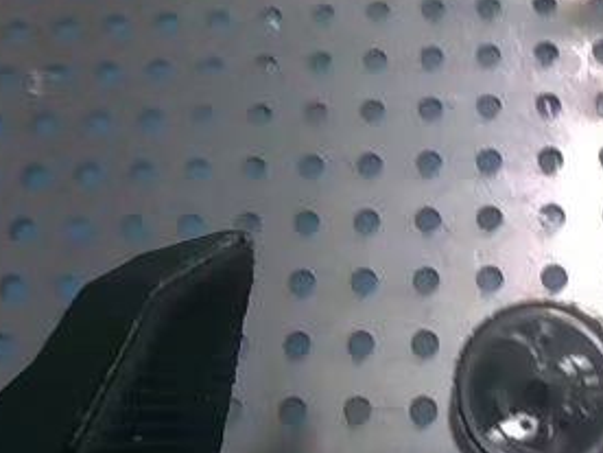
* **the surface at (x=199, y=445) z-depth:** 8.7 centimeters
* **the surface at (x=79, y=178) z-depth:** 22.6 centimeters
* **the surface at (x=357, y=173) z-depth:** 20.8 centimeters
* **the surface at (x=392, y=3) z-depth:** 22.3 centimeters
